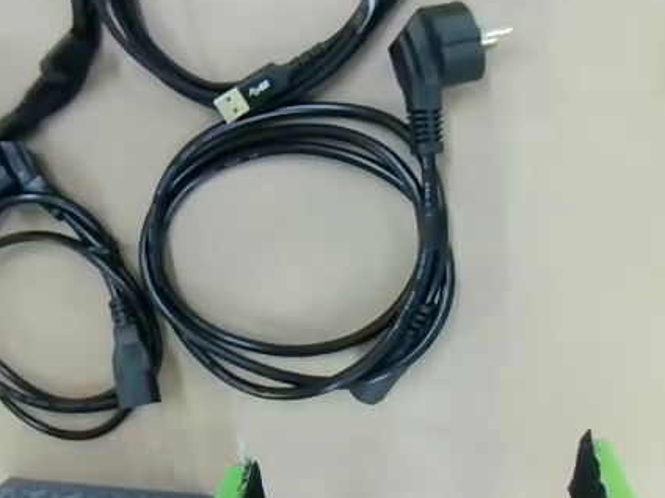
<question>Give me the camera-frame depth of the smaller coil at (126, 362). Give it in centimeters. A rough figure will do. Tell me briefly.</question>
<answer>28 centimetres or so.</answer>
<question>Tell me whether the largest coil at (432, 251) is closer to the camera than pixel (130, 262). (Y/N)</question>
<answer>Y.</answer>
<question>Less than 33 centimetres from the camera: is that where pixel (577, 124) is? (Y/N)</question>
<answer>Y.</answer>
